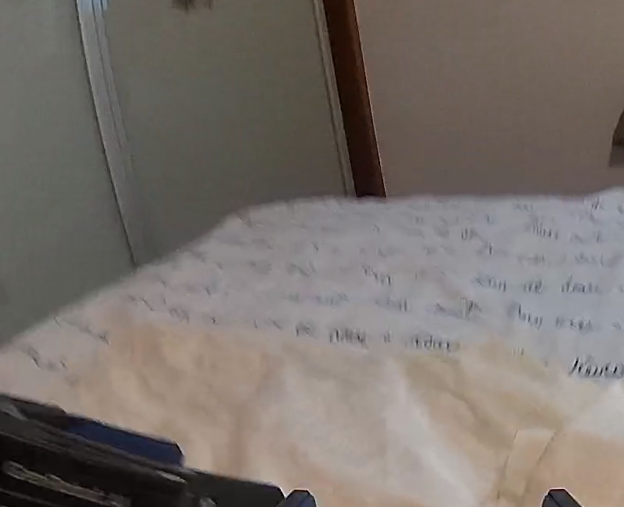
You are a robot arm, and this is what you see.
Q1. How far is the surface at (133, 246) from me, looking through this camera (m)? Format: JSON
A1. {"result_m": 1.22}

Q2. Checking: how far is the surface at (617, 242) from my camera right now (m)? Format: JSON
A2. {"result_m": 0.54}

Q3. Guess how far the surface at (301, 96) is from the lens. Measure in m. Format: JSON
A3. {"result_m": 1.68}

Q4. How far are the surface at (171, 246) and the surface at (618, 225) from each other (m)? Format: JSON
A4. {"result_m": 0.98}

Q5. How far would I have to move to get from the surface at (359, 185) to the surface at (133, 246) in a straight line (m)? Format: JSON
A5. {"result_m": 0.86}

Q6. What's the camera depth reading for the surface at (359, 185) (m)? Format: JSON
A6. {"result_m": 1.87}

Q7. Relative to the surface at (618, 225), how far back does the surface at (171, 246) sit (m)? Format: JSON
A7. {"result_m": 0.73}

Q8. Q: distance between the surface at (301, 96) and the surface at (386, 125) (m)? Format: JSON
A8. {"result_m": 0.30}

